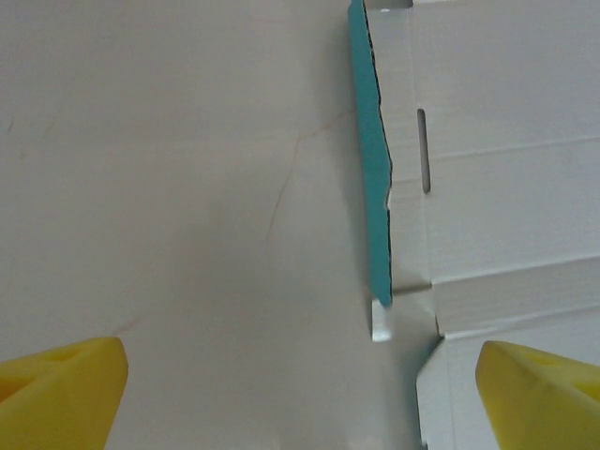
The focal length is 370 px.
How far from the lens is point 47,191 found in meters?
0.16

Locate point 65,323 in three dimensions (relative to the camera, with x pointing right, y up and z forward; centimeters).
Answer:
(-10.6, -4.5, 16.6)

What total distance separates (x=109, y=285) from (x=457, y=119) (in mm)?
179

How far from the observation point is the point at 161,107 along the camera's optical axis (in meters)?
0.16

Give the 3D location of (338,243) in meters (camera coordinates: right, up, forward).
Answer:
(0.019, -0.009, 0.175)

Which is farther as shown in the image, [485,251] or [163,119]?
[485,251]

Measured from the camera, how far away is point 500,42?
173 mm

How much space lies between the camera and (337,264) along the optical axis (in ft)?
0.58

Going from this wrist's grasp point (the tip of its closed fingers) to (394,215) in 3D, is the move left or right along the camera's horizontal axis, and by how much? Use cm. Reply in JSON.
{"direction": "right", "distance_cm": 4.5}

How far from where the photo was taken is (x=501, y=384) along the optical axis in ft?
0.28

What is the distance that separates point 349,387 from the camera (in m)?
0.18

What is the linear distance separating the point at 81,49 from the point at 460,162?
0.583 ft

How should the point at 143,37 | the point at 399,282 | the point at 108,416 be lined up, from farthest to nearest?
the point at 399,282 > the point at 143,37 > the point at 108,416

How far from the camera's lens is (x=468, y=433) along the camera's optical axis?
193mm

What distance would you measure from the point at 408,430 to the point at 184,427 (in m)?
0.11

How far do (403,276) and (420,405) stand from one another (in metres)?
0.07

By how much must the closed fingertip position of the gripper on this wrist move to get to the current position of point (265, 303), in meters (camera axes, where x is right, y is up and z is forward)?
(-0.017, -0.003, 0.081)

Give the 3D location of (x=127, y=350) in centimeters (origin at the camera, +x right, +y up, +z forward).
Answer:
(-8.0, -5.8, 17.0)

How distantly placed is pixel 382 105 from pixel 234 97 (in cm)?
6.8

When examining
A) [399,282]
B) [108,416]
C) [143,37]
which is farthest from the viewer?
[399,282]

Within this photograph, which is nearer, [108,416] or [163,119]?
[108,416]

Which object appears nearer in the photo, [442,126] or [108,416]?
[108,416]

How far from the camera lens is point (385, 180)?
0.517 feet

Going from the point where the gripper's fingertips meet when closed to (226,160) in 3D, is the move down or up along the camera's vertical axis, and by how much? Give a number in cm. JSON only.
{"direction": "up", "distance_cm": 6.2}

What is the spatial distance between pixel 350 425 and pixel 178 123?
0.552 ft

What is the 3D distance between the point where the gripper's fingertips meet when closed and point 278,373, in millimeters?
94

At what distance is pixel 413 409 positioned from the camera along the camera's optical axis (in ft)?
0.62
